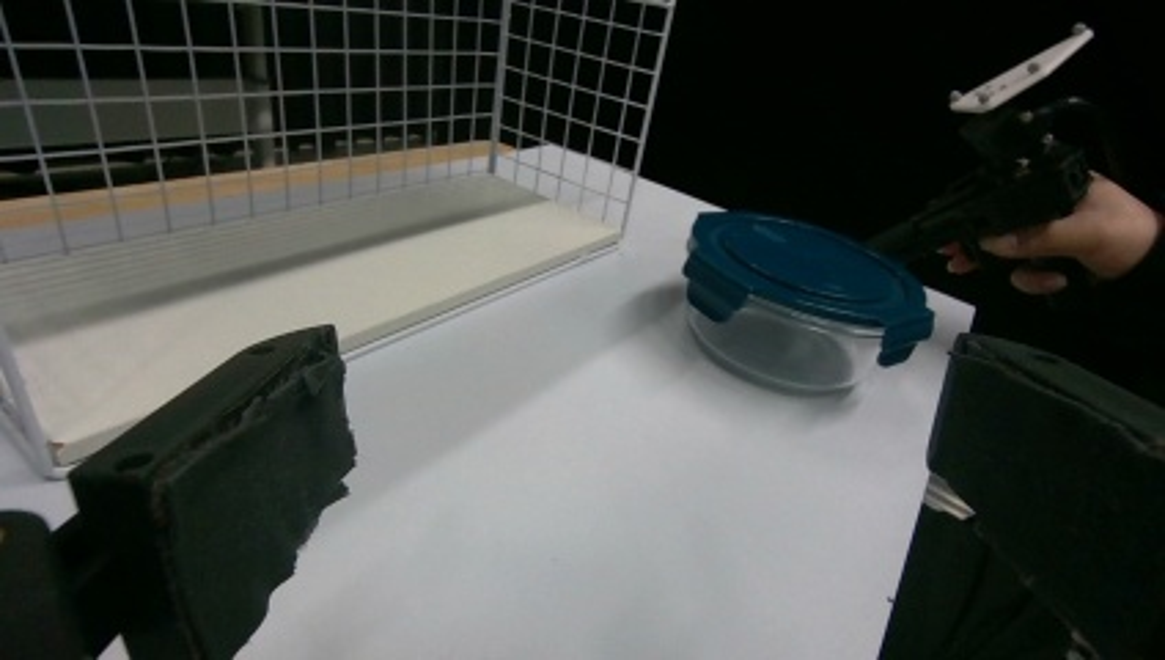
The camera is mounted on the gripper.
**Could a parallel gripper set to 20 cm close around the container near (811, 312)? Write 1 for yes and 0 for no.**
1

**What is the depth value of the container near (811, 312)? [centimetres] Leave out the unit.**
32.0

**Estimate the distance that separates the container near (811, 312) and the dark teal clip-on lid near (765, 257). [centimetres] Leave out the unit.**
5.3

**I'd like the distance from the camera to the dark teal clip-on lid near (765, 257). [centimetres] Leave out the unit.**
35.8

